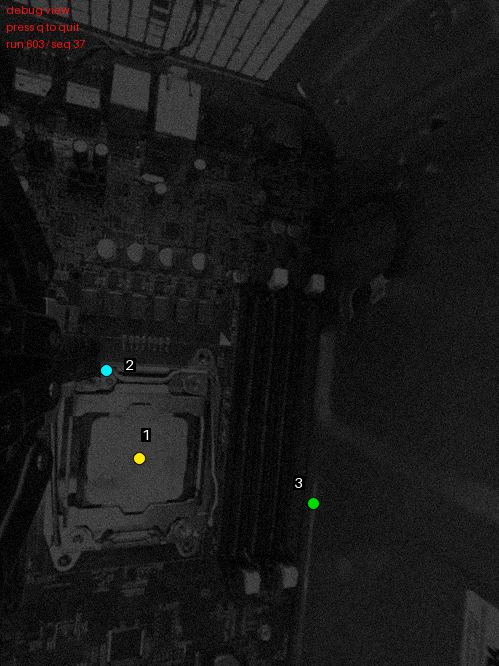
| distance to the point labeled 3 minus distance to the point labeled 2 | 38 millimeters |
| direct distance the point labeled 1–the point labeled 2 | 42 millimeters |
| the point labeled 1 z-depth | 183 millimeters |
